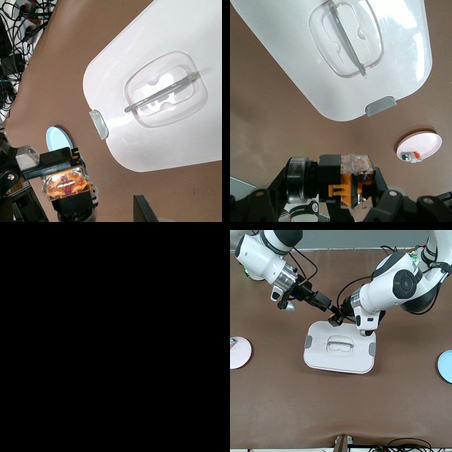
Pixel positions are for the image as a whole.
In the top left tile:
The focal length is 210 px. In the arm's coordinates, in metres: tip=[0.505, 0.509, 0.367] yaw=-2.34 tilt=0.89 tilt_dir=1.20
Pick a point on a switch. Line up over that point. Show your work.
Switch: pixel (67, 187)
Going straight down, the gripper lands at: (90, 188)
Error right in the picture ≈ -0.014 m
Error up in the picture ≈ 0.000 m
Picture right, in the arm's axes = (cos(yaw), sin(yaw)) = (cos(-2.34), sin(-2.34)) = (-0.696, -0.718)
Picture up, in the arm's axes = (-sin(yaw), cos(yaw)) = (0.718, -0.696)
Move = error right × picture right + error up × picture up = -0.014 × (-0.696, -0.718) + 0.000 × (0.718, -0.696) = (0.010, 0.010) m
New position = tip + move = (0.505, 0.509) + (0.010, 0.010) = (0.515, 0.519) m
Length of the move = √(0.010² + 0.010²) = 0.014 m
Lined up to begin with (within 0.02 m)? 0.014 < 0.02, so yes
